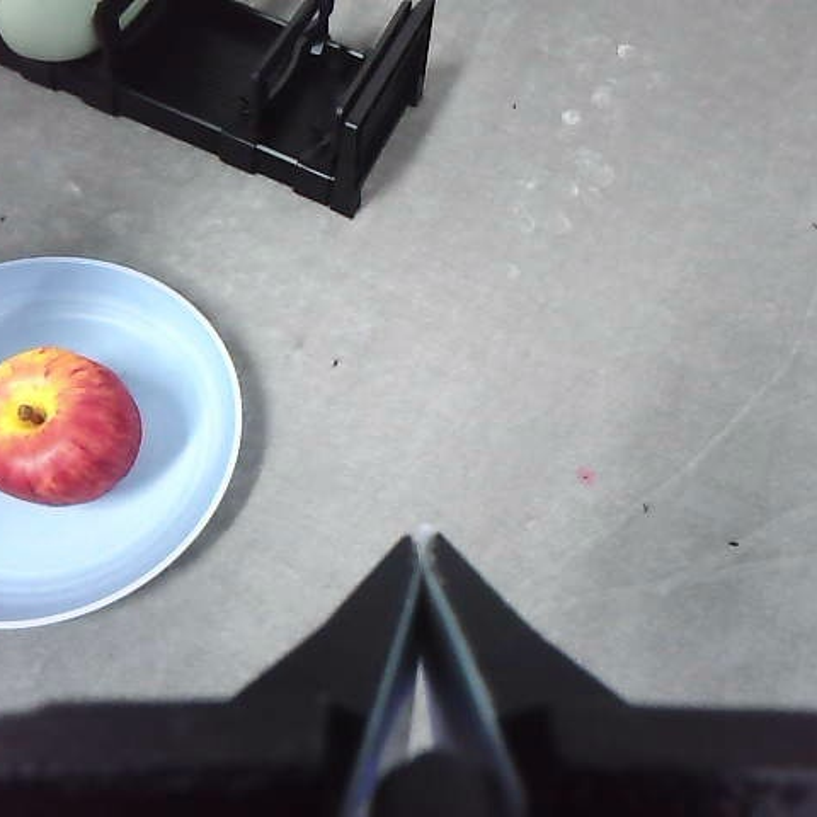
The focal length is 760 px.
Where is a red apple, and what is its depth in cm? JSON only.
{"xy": [57, 428], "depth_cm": 34.0}
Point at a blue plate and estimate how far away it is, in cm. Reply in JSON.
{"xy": [159, 365], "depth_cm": 43.6}
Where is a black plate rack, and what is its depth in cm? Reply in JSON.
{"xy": [295, 102], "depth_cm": 50.8}
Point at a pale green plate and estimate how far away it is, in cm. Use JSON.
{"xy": [46, 26], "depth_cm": 42.3}
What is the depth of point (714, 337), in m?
0.489
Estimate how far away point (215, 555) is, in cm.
39.8
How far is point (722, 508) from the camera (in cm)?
44.3
